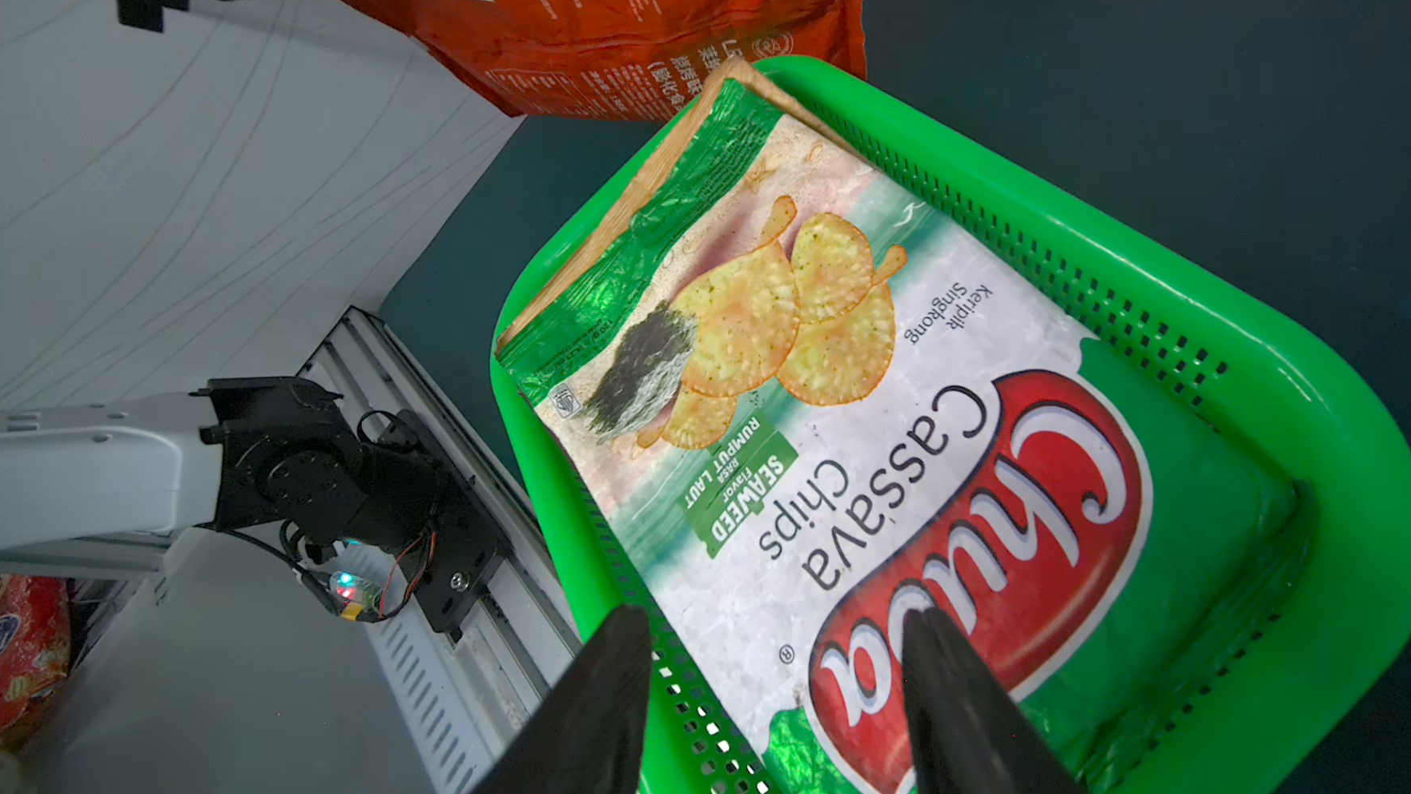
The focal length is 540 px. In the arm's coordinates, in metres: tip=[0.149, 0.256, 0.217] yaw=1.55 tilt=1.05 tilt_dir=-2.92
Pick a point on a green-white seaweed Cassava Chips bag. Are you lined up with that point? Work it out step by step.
Green-white seaweed Cassava Chips bag: at (851, 433)
Where the gripper would land, going straight down: (934, 665)
Error right in the image ≈ -0.005 m
Error up in the image ≈ 0.071 m
Image right, in the arm's axes = (cos(yaw), sin(yaw)) = (cos(1.55), sin(1.55)) = (0.021, 1.000)
Image up, in the arm's axes = (-sin(yaw), cos(yaw)) = (-1.000, 0.021)
Move = error right × image right + error up × image up = -0.005 × (0.021, 1.000) + 0.071 × (-1.000, 0.021) = (-0.071, -0.004) m
New position = tip + move = (0.149, 0.256) + (-0.071, -0.004) = (0.078, 0.252) m
Length of the move = √((-0.071)² + (-0.004)²) = 0.071 m
Lined up (within 0.02 m)? 0.071 ≥ 0.02, so no
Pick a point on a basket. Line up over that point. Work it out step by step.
Basket: at (1236, 359)
Where the gripper would land, going straight down: (934, 665)
Error right in the image ≈ 0.130 m
Error up in the image ≈ 0.087 m
Image right, in the arm's axes = (cos(yaw), sin(yaw)) = (cos(1.55), sin(1.55)) = (0.021, 1.000)
Image up, in the arm's axes = (-sin(yaw), cos(yaw)) = (-1.000, 0.021)
Move = error right × image right + error up × image up = 0.130 × (0.021, 1.000) + 0.087 × (-1.000, 0.021) = (-0.084, 0.132) m
New position = tip + move = (0.149, 0.256) + (-0.084, 0.132) = (0.065, 0.388) m
Length of the move = √((-0.084)² + 0.132²) = 0.156 m
Already lined up (within 0.02 m)? 0.156 ≥ 0.02, so no
